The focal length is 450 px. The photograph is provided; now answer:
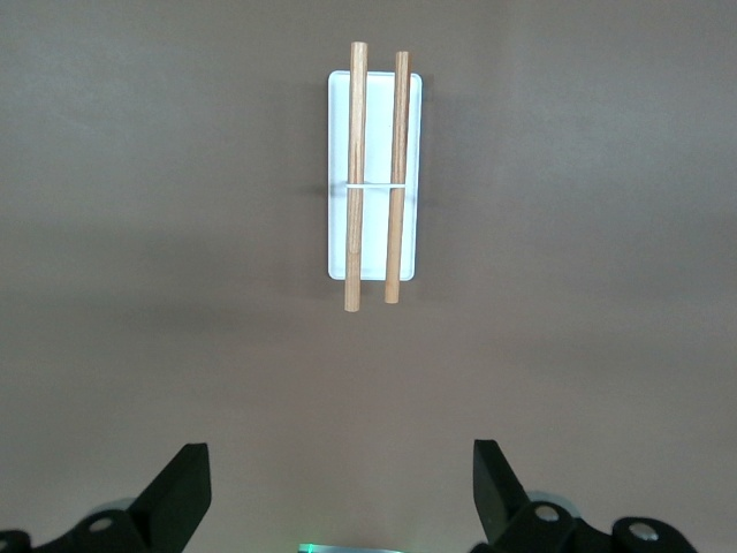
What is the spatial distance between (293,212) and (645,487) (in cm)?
62.9

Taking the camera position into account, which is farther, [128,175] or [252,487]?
[252,487]

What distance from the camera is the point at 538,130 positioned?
52.0 centimetres

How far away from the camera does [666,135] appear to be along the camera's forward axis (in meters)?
0.524

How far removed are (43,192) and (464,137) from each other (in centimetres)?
50.1

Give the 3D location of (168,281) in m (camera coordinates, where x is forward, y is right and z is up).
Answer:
(0.552, -0.253, 0.000)

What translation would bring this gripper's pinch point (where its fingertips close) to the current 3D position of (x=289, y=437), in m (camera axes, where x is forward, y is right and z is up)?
(0.442, -0.102, -0.150)

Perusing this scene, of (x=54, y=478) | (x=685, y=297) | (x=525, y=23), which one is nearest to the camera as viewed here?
(x=525, y=23)

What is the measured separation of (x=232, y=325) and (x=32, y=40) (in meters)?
0.381

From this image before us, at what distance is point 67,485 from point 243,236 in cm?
43.8

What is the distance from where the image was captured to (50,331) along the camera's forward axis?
1.846 ft

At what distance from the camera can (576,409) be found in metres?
0.607

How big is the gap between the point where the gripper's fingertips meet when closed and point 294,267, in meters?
0.405

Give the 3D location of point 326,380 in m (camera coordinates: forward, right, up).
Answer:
(0.589, -0.060, -0.131)

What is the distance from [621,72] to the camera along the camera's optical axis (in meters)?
0.507

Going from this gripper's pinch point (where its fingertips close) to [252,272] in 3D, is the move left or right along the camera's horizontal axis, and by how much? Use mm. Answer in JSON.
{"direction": "left", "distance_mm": 137}

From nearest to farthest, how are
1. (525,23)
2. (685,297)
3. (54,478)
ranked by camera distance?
(525,23) → (685,297) → (54,478)

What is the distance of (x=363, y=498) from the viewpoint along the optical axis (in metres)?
0.632

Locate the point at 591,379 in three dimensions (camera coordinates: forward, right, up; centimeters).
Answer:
(59.7, 29.5, -13.2)

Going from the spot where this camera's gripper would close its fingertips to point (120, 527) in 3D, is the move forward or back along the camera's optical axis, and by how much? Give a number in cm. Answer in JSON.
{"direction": "back", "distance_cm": 6.2}

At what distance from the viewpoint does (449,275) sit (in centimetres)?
55.9

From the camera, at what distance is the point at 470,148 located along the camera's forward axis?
1.718ft

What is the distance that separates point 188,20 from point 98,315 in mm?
367

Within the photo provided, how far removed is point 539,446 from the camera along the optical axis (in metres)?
0.619

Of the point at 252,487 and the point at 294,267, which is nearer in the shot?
the point at 294,267

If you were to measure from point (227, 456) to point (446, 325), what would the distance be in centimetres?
35.0

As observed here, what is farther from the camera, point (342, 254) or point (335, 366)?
point (335, 366)
